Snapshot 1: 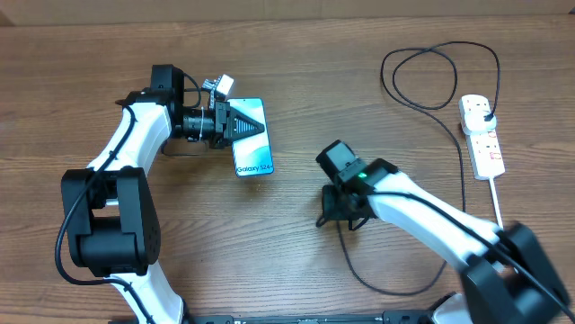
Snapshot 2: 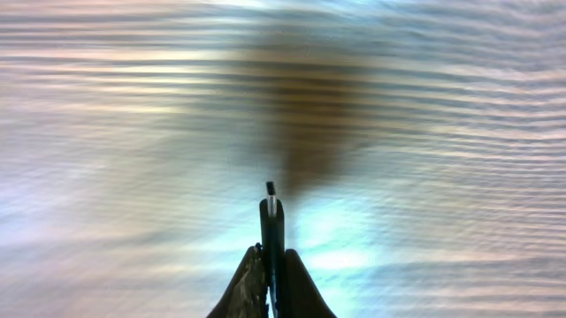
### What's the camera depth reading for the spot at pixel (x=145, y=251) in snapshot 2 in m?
approx. 0.152 meters

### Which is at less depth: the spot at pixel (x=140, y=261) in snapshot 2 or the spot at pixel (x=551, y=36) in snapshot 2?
the spot at pixel (x=551, y=36) in snapshot 2

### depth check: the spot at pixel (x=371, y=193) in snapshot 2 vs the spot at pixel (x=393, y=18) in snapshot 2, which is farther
the spot at pixel (x=371, y=193) in snapshot 2

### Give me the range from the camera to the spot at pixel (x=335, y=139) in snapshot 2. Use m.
approx. 0.118 meters

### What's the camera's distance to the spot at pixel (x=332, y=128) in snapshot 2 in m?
approx. 0.117 meters

